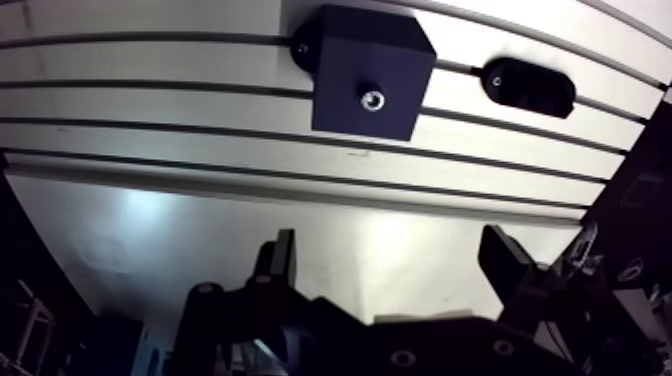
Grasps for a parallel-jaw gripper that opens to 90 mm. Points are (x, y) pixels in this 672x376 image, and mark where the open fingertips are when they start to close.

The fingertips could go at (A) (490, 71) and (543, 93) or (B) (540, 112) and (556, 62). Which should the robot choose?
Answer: B

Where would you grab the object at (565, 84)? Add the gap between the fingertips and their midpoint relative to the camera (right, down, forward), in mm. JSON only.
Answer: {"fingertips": [[523, 118], [539, 49]], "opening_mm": 74, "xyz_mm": [190, -97, 302]}

